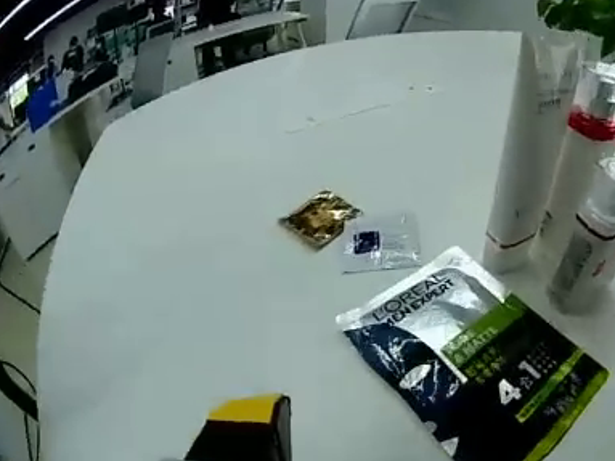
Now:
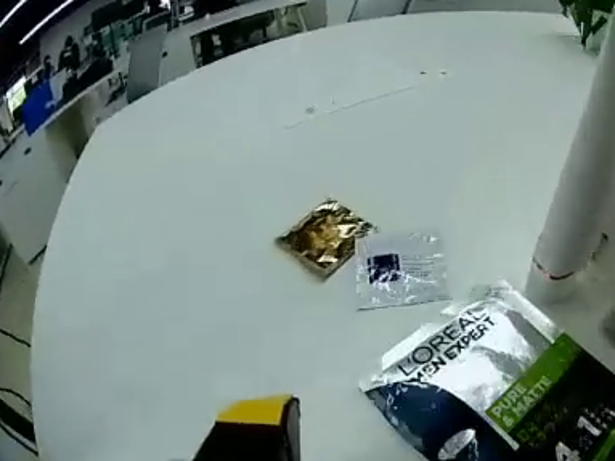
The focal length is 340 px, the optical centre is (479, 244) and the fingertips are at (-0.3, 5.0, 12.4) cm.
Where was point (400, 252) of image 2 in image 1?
[381, 230]
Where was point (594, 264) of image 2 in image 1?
[542, 241]
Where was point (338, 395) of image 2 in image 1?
[321, 339]
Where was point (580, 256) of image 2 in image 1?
[524, 228]
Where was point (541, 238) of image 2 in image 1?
[492, 215]
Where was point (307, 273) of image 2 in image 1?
[304, 245]
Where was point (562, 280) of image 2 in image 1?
[510, 249]
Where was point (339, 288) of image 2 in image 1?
[329, 257]
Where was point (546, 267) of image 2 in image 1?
[497, 238]
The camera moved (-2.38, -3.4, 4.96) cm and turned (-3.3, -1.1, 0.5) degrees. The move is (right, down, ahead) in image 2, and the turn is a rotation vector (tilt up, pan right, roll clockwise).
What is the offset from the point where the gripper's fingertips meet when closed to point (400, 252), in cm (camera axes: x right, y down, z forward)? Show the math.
In image 1: (381, 230)
Lens distortion: small
Corrected for the turn = (381, 230) rotated by (3.3, 1.1, -0.5) degrees = (387, 211)
Shift in y = 211 − 252 = -41 px
Pixels from centre = 211 − 244 = -33 px
Depth = (focal length × move down − pixels from centre × move ahead) / shift = (340 × (-3.4) − (-33) × 4.96) / (-41) = (-1156 − (-163.68)) / (-41) = -992.32 / (-41) = 24.2 cm
Right of the camera = (x − centre x) × depth / focal length = (400 − 479) × 24.2 / 340 = -5.6 cm
Down from the camera = (y − centre y) × depth / focal length = (252 − 244) × 24.2 / 340 = 0.6 cm
From the fingertips = (right, down, depth) − fingertips = (-5.6, 0.6, 24.2) − (-0.3, 5.0, 12.4) = (-5.3, -4.4, 11.8) cm
Would closing now pinch that exact spot? no
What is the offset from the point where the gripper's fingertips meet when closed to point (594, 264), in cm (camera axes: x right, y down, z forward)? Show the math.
In image 1: (542, 241)
Lens distortion: too large to triangulate
Depth by eye ≈ 24.3 cm
Right of the camera ≈ 8.6 cm
Down from the camera ≈ 1.5 cm
From the fingertips = (right, down, depth) − fingertips = (8.6, 1.5, 24.3) − (-0.3, 5.0, 12.4) = (8.9, -3.5, 11.9) cm
Would closing now pinch that exact spot? no
